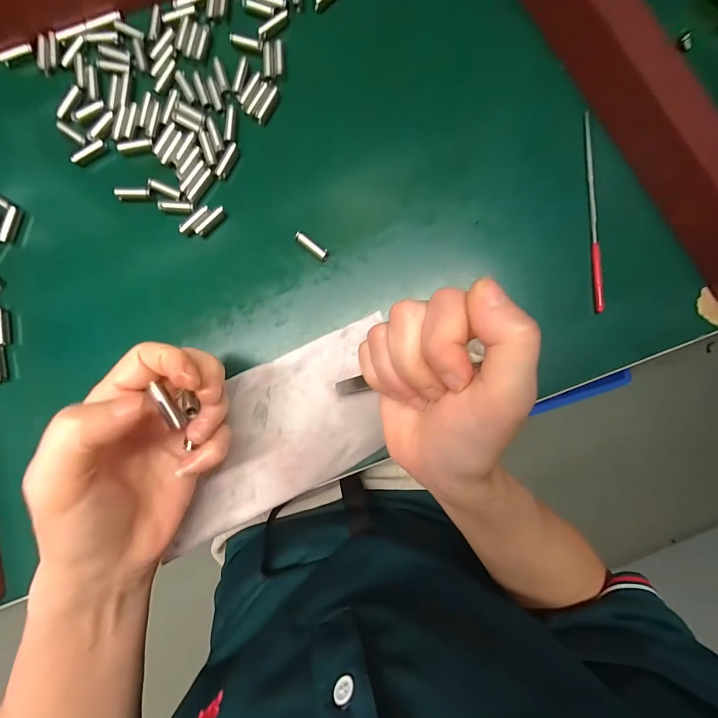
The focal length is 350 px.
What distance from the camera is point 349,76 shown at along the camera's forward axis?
50.8 centimetres

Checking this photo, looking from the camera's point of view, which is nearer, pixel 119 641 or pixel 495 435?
pixel 495 435

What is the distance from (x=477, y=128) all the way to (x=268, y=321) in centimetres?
43.8

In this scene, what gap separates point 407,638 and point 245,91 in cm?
36.1

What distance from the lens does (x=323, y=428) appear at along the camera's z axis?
9.01 inches

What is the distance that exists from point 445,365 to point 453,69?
0.52m

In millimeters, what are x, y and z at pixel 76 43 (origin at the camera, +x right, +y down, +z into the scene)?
(-205, -229, 254)

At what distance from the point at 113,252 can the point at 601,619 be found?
2.476ft

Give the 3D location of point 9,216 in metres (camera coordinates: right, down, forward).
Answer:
(-0.245, -0.099, 0.245)

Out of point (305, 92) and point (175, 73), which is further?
point (305, 92)

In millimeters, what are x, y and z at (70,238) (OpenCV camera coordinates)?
(-442, -185, 536)

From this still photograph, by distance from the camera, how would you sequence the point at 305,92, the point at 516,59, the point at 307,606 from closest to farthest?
1. the point at 307,606
2. the point at 516,59
3. the point at 305,92

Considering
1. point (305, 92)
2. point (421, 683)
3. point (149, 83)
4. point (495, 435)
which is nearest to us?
point (495, 435)

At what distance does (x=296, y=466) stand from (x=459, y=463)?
0.12 meters

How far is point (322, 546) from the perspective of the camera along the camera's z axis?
0.31m

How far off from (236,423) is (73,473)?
0.10 metres

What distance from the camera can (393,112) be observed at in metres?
0.52

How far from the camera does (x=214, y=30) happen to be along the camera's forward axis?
253 millimetres

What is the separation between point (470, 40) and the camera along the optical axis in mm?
443

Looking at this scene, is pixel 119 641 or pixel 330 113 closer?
pixel 119 641

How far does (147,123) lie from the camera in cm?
24.8

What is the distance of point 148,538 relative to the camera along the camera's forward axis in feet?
0.57

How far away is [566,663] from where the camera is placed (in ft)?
0.59
